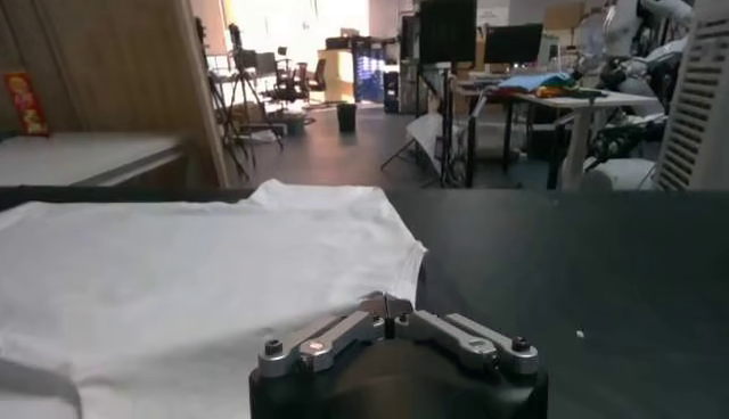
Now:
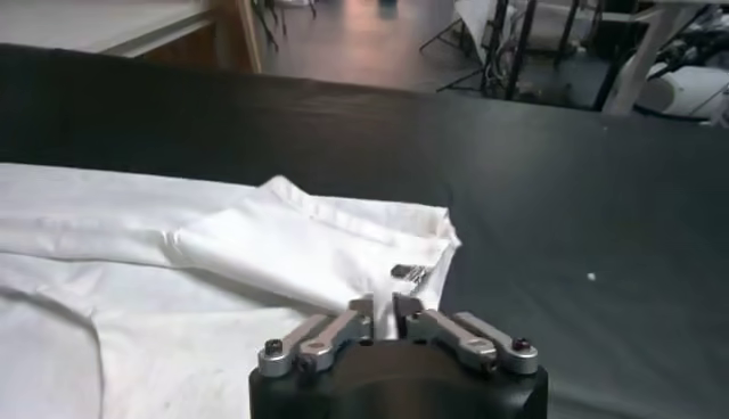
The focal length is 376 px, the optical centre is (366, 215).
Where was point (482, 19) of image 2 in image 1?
[432, 136]
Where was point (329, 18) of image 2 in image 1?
[296, 150]
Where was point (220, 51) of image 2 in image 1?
[191, 180]
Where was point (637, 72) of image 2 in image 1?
[573, 166]
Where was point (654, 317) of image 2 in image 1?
[654, 365]
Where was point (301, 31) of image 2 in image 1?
[270, 162]
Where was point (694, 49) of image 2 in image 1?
[614, 143]
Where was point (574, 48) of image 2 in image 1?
[517, 154]
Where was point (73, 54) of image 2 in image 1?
[42, 187]
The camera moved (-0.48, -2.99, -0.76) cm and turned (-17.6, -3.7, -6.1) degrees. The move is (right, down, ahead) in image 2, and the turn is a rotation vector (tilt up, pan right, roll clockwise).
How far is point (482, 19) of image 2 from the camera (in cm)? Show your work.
In image 1: (432, 136)
Lens distortion: small
Corrected for the turn = (432, 136) rotated by (17.6, 3.7, 6.1) degrees = (483, 11)
Parallax in y = 11 - 19 = -8 px, too small to triangulate
Depth by eye ~ 284.5 cm
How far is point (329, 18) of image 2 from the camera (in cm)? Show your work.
In image 1: (296, 150)
Lens distortion: small
Corrected for the turn = (296, 150) rotated by (17.6, 3.7, 6.1) degrees = (329, 15)
Parallax in y = 15 - 18 = -3 px, too small to triangulate
Depth by eye ~ 393.7 cm
